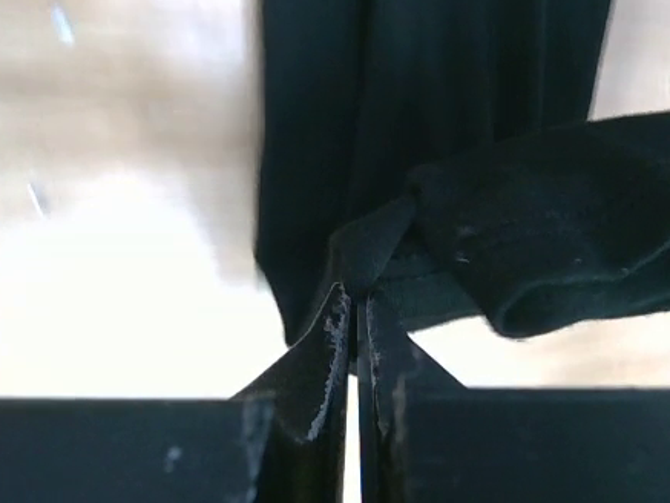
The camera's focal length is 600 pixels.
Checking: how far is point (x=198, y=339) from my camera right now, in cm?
24.0cm
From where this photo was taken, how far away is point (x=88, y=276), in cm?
21.3cm
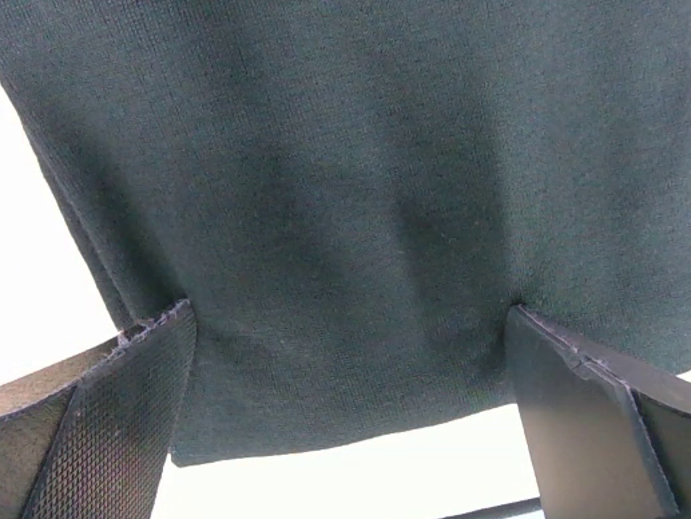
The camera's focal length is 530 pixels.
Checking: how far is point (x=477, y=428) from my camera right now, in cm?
16.5cm
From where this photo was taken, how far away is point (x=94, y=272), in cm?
13.6cm
